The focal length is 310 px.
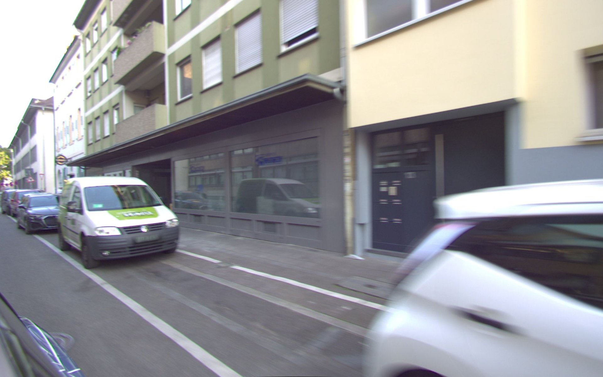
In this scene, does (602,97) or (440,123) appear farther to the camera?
(440,123)

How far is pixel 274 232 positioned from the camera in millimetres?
7800

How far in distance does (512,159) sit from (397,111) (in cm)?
172

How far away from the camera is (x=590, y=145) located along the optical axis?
3.61 metres

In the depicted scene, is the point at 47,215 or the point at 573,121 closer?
the point at 573,121

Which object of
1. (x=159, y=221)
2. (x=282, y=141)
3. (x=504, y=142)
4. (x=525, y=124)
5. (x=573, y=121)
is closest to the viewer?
(x=573, y=121)

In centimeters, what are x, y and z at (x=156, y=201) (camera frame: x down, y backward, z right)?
(31, -740, -332)

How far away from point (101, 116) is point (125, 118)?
4.30 meters

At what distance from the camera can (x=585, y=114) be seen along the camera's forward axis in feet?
11.9

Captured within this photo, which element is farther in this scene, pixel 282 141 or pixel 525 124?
pixel 282 141

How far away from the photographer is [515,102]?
406cm

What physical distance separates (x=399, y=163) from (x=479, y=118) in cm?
140

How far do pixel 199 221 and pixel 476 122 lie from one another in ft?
27.6

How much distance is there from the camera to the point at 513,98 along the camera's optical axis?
392 cm

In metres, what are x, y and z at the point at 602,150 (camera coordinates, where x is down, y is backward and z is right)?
(-0.40, -3.53, 3.45)

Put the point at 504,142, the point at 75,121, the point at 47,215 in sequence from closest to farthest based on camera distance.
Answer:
the point at 504,142, the point at 47,215, the point at 75,121

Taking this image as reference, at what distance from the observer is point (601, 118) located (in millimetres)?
3738

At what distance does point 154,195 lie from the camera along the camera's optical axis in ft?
24.5

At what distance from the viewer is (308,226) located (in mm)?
6809

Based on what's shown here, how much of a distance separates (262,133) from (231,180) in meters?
1.83

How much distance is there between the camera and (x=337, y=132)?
6184mm

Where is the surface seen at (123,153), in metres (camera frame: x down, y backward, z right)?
(-1.49, -14.31, -7.89)

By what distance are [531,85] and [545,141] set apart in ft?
2.32
